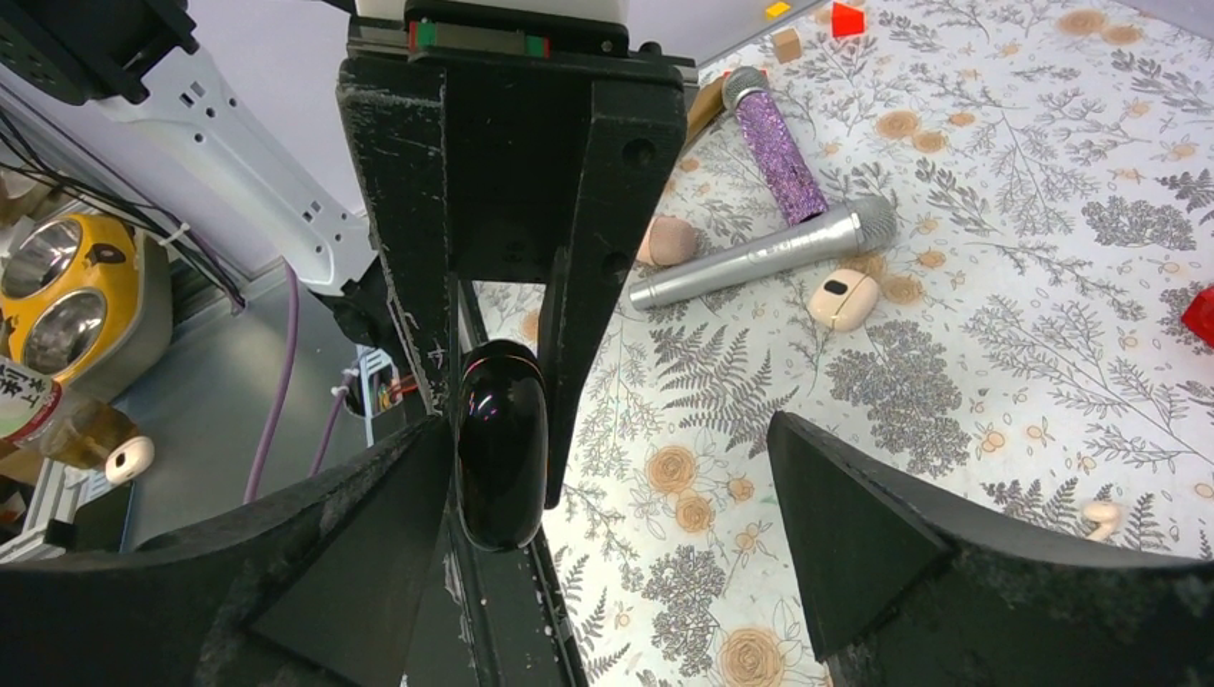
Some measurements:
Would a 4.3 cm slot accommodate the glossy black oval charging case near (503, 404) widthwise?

yep

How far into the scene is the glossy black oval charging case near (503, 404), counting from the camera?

0.147 m

